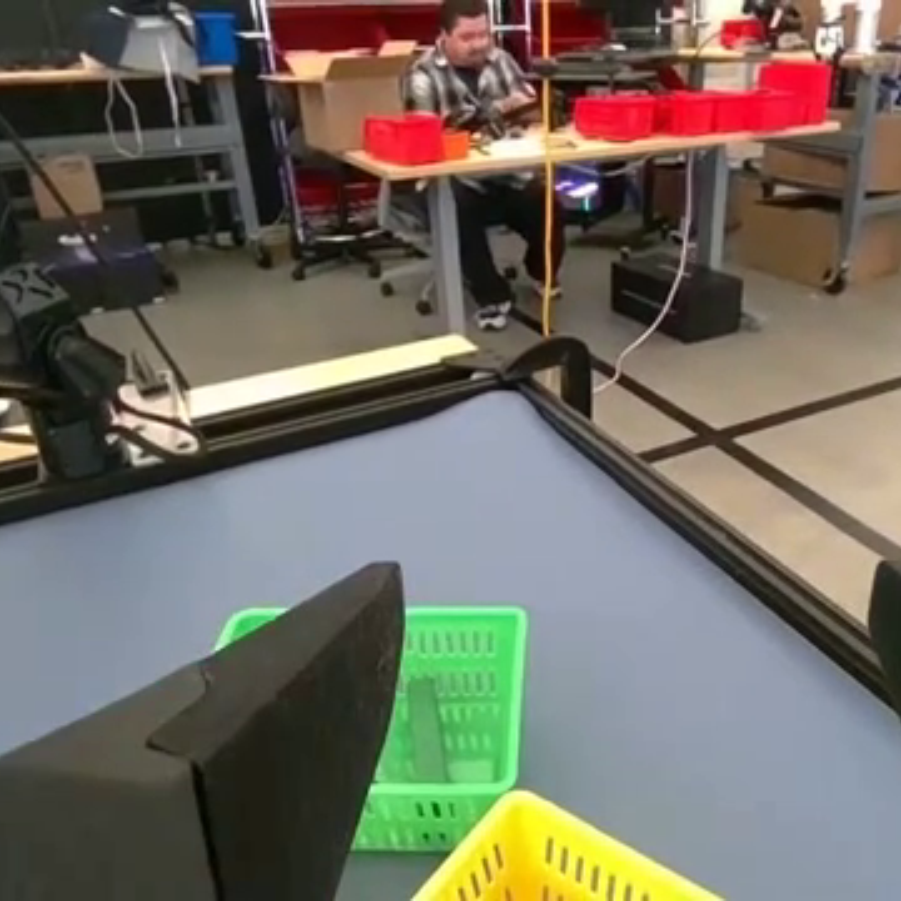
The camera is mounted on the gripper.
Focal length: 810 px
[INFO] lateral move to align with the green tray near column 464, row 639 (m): left: 0.06
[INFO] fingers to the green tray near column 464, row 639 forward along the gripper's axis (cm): 26
